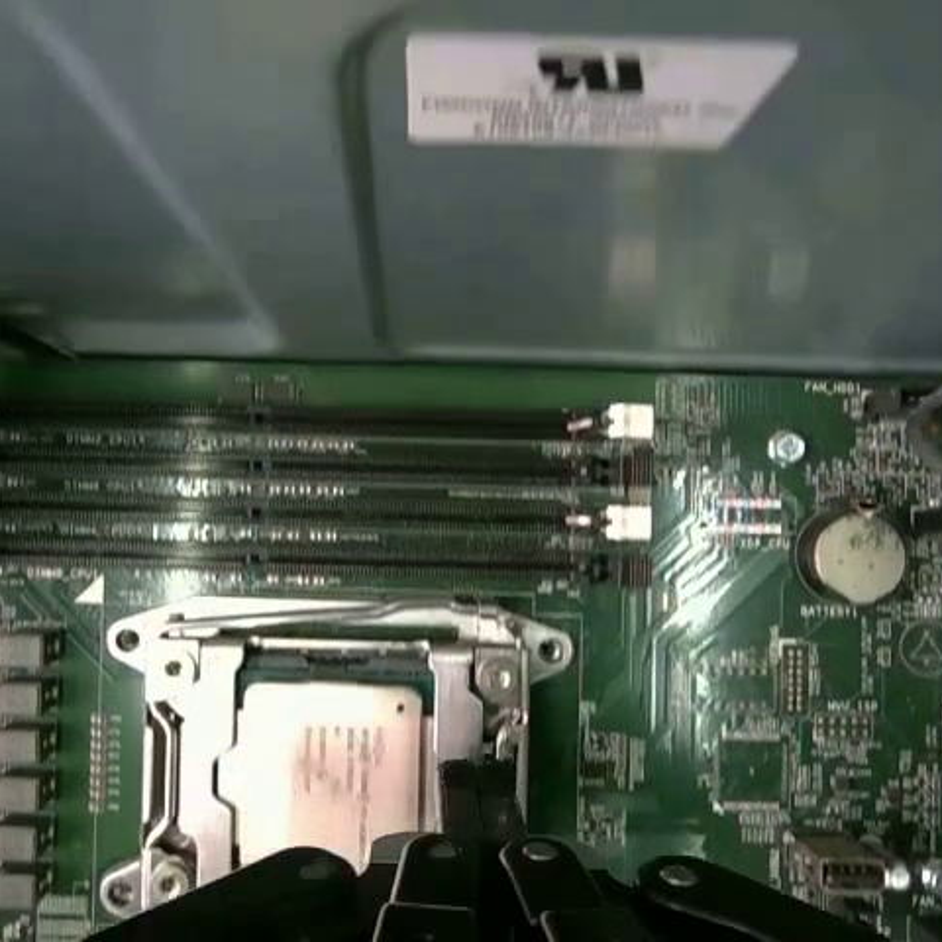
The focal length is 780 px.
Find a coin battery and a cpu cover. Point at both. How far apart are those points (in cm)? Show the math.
Coin battery: pixel (850, 558), depth: about 16.7 cm
Cpu cover: pixel (181, 676), depth: about 16.7 cm
Gap in the image plane: about 14.7 cm
Depth gap = 16.7 - 16.7 = 0.0 cm
Total distance = sqrt(gap in the image plane^2 + depth gap^2) = sqrt(14.7^2 + 0.0^2) = 14.7 cm
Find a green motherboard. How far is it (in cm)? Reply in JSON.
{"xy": [717, 648], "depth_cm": 17.2}
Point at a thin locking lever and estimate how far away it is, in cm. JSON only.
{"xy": [307, 619], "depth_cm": 17.1}
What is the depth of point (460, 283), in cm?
12.1
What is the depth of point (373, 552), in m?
0.172
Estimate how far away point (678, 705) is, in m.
0.172
